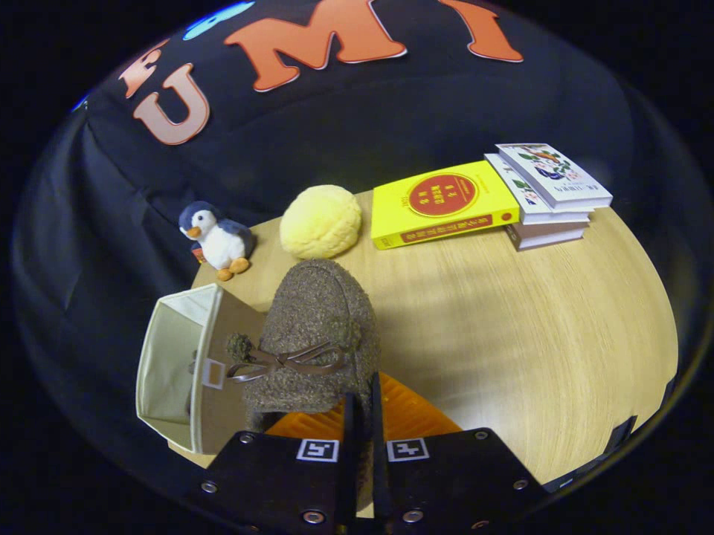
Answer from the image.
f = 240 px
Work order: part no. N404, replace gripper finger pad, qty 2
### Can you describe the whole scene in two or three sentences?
A gripper with orange fingers reaches over a light wooden table toward a fuzzy brown item with a bow, next to a pale open box. Behind them are a plush penguin, a fluffy yellow ball, a thick yellow book and a stack of other books. Dark cloth hangs at the back, decorated with large colourful letters.

### Who's closer to the camera, the yellow book at (439, 203) or the plush penguin at (217, 237)?
the yellow book

### how far is it the plush penguin at (217, 237) to the wooden table at (537, 350)
26.0in

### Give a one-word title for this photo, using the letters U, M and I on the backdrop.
UMI

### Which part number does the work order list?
The work order lists part number N404.

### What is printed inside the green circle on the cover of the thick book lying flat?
The circle is red, with writing in it.

